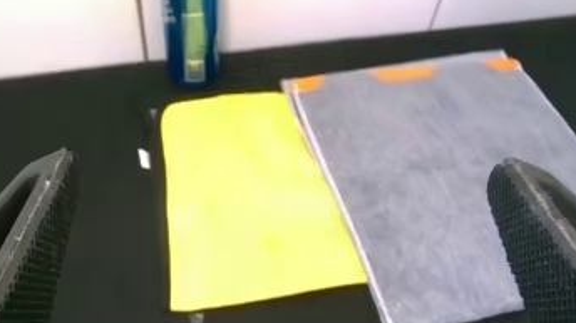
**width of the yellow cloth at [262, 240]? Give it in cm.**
17.9

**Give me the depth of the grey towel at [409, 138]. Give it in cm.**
63.4

